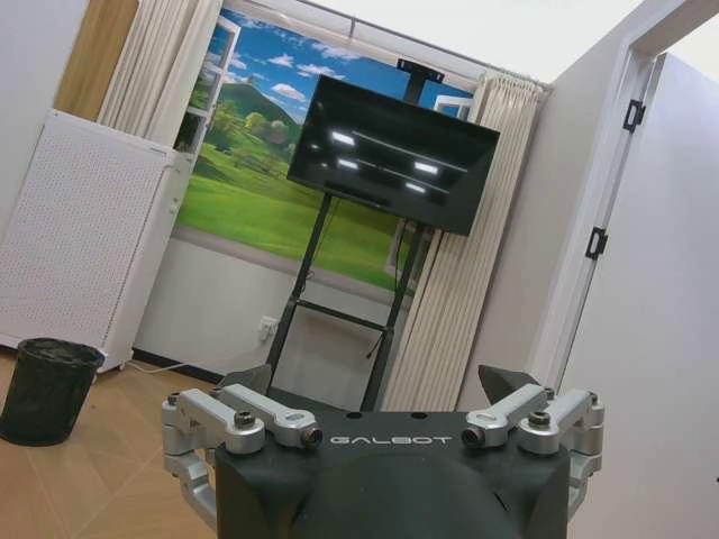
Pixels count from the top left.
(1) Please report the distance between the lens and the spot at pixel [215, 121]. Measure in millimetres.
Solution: 2358 millimetres
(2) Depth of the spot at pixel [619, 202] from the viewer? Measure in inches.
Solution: 60.1 inches
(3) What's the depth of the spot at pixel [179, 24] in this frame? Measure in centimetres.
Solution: 221.7 centimetres
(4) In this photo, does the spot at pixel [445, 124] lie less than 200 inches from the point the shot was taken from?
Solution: yes
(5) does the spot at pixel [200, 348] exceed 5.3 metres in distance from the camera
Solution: no
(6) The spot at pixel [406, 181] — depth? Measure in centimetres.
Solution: 215.8 centimetres
